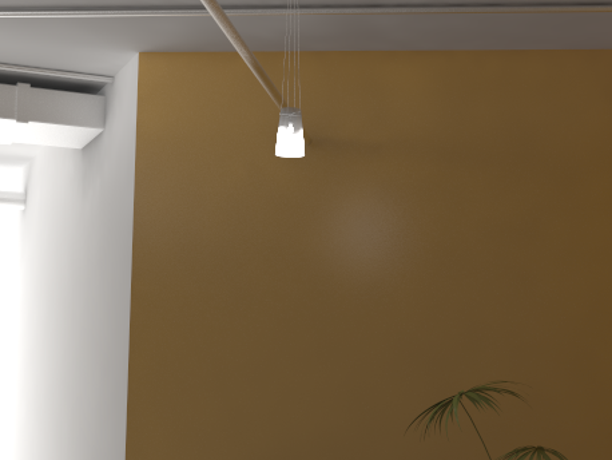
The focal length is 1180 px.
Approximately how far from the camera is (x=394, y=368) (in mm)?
8875

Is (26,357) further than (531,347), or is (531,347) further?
(26,357)

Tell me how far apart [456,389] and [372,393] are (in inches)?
25.0

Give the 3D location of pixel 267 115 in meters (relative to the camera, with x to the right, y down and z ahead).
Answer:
(-0.29, -0.88, 9.27)

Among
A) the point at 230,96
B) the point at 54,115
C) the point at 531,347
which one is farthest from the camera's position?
the point at 54,115

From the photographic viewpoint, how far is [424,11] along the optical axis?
317 inches

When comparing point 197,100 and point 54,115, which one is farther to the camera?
point 54,115

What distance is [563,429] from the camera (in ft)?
28.3

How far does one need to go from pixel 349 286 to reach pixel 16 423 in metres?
6.52

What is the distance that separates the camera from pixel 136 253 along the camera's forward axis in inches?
365

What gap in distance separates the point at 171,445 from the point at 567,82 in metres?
4.09

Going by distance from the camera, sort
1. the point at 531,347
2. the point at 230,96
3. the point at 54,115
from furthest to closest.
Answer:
the point at 54,115 → the point at 230,96 → the point at 531,347

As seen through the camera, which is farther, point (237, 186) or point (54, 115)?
point (54, 115)

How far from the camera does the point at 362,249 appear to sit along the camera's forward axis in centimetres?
903

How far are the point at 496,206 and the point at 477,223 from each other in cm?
19

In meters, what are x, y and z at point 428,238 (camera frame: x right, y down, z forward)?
(0.93, 0.07, 8.97)

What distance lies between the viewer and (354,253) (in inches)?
356

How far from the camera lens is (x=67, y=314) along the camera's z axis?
11570 millimetres

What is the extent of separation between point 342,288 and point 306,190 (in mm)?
804

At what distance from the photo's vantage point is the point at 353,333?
896cm

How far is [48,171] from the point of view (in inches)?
513

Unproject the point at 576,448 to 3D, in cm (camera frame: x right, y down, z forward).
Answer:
(200, 162, 861)

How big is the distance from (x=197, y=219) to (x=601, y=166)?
3.12m
